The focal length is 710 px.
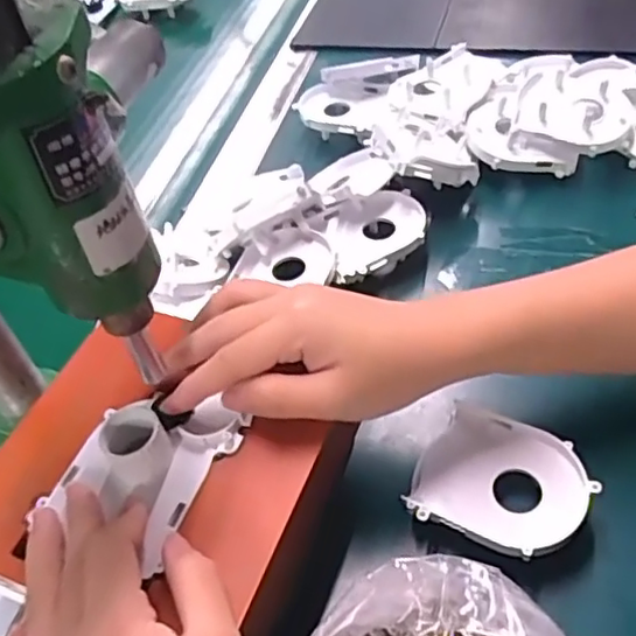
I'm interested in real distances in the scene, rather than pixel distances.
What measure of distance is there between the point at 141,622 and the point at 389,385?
0.138 metres

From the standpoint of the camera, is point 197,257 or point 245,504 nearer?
point 245,504

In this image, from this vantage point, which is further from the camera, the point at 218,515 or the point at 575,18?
the point at 575,18

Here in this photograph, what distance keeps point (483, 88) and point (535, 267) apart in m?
0.162

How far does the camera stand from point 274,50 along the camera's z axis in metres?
0.722

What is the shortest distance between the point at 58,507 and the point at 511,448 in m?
0.222

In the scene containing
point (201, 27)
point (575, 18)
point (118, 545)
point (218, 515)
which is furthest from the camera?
point (201, 27)

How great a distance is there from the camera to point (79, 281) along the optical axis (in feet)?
0.827

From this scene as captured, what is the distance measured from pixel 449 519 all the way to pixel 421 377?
74mm

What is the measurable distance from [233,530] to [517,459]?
0.150 metres

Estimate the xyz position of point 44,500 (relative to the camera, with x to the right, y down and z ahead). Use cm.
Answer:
(-12.2, 8.1, 32.6)

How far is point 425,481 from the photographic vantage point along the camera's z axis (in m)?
0.372

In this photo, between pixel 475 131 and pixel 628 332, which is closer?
pixel 628 332

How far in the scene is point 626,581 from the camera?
342mm

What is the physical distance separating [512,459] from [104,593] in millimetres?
209

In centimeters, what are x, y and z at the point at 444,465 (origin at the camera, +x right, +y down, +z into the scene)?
(6.6, 7.6, 37.7)

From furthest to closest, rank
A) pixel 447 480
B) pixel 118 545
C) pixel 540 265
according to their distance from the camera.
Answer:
1. pixel 540 265
2. pixel 447 480
3. pixel 118 545

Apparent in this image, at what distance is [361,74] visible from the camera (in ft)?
1.956

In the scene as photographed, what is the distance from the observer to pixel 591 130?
0.500 metres

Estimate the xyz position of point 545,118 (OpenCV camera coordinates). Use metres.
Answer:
(0.167, -0.146, 0.512)

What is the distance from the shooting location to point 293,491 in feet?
1.065

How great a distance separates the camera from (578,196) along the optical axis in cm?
51.7

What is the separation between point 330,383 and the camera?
0.321 meters
